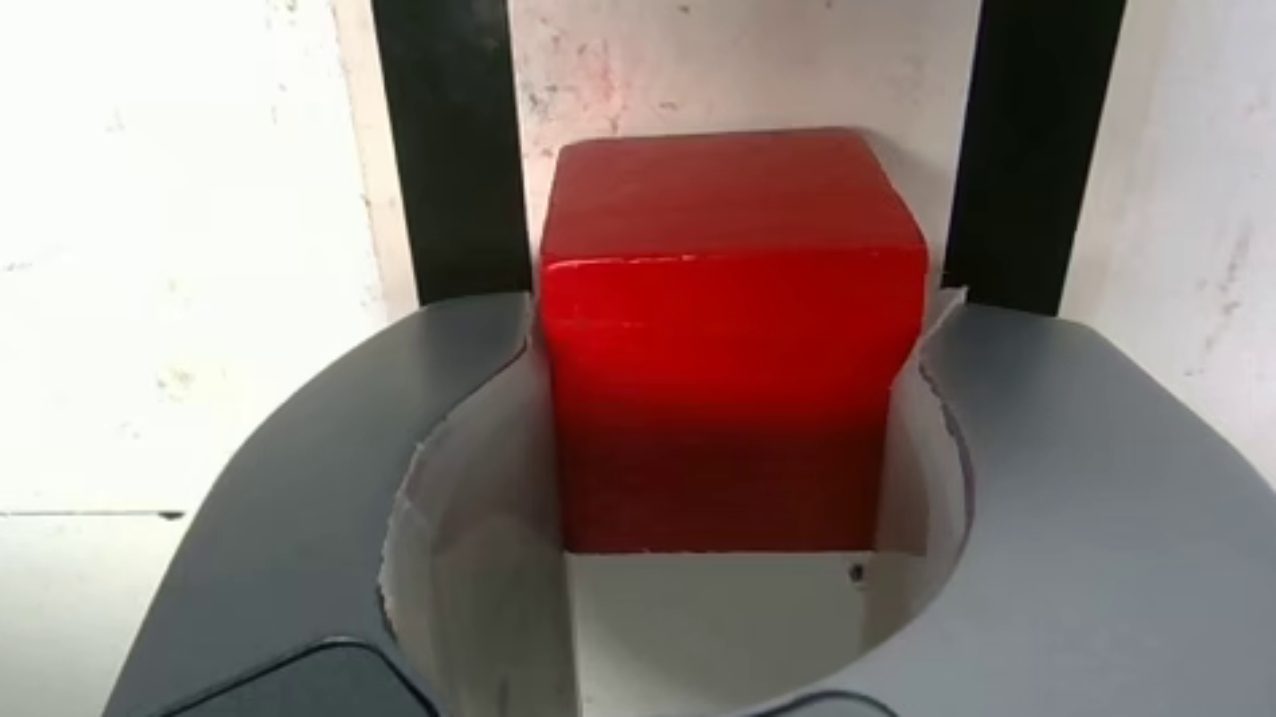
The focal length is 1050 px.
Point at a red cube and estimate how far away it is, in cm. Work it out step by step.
Location: (732, 280)
Edges: (547, 344), (915, 338)
Apparent span = √((915 − 547)² + (344 − 338)²) = 368 px
Actual span ≈ 3.8 cm
Distance = focal length × actual span / apparent span = 1050 × 3.8 / 368 = 10.8 cm
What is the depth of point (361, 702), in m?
0.071
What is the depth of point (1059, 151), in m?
0.144
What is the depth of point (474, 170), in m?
0.151
